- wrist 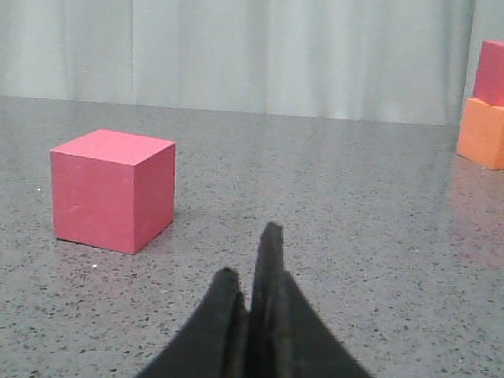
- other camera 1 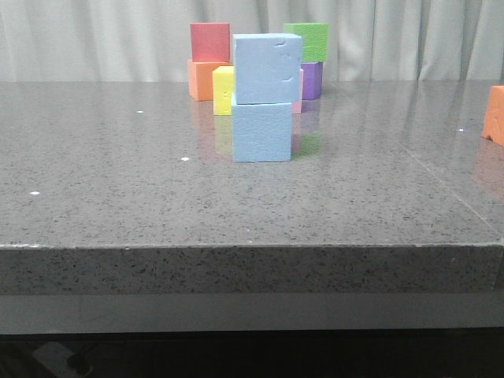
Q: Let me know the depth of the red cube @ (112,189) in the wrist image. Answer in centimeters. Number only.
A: 35.9
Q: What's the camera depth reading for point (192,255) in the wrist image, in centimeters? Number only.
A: 37.4
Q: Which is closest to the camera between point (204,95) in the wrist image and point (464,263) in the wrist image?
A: point (464,263) in the wrist image
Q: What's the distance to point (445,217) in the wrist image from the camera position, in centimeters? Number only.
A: 45.8
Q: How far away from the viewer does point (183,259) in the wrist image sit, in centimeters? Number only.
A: 36.9
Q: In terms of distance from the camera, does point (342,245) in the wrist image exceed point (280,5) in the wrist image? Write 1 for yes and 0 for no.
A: 0
